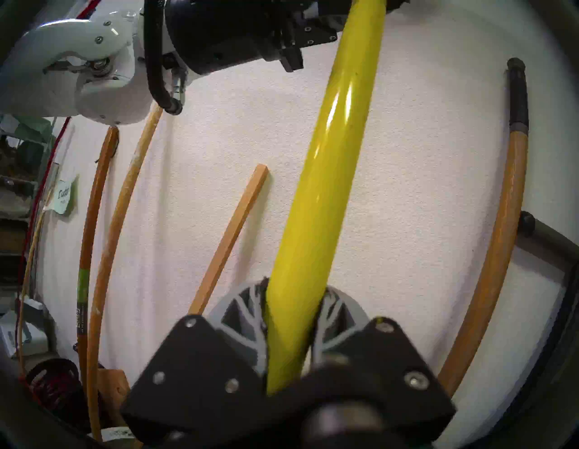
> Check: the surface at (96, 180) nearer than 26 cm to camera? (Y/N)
N
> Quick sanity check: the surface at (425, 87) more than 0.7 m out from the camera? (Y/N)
N
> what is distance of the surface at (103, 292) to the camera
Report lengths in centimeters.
38.4 cm
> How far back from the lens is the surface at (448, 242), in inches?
13.2 in
